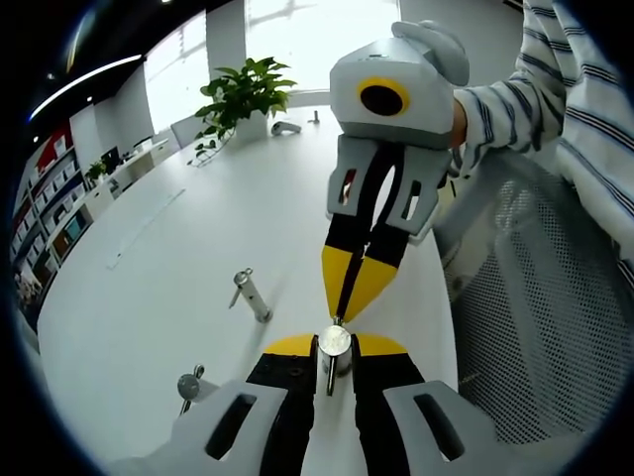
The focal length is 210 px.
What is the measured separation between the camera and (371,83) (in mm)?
80

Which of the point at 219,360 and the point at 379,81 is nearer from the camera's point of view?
the point at 379,81

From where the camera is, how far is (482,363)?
5.65 inches

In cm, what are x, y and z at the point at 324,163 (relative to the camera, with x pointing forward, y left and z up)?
(47.2, 1.7, 18.6)

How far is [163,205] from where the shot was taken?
0.394m

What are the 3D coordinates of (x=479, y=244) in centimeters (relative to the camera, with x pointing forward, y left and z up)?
(21.5, -18.6, -0.3)

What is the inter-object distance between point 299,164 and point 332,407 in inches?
18.91

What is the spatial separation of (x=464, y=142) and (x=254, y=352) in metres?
0.277

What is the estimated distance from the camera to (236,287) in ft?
0.722

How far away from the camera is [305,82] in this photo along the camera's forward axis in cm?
186.2

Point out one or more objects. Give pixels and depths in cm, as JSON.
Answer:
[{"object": "potted plant", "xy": [244, 94], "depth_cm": 59.0}]

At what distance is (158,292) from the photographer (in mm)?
210

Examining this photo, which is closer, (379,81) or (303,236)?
(379,81)

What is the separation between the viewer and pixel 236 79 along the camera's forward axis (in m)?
0.562

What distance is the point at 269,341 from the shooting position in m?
0.173

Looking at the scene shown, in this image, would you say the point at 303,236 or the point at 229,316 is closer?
the point at 229,316

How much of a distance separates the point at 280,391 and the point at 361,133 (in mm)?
148

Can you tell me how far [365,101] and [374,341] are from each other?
0.411 feet
